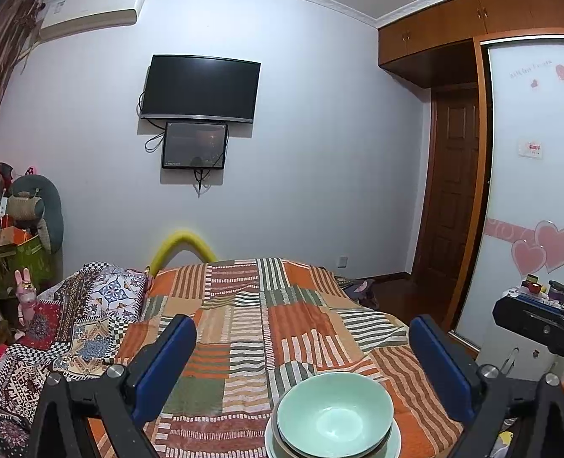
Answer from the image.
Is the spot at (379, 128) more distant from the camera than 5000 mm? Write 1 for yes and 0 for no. 0
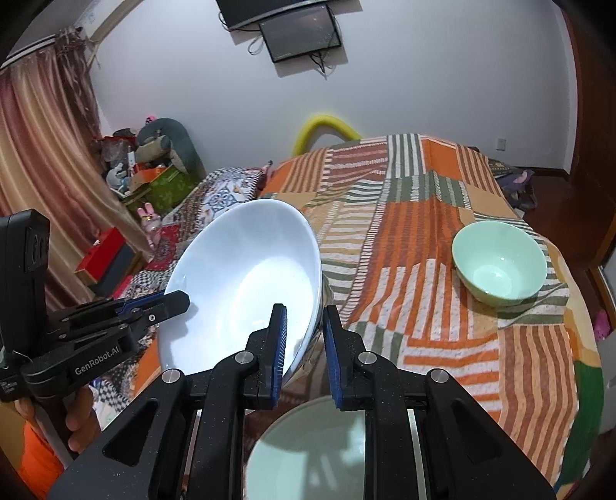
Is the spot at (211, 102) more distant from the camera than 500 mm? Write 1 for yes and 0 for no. 1
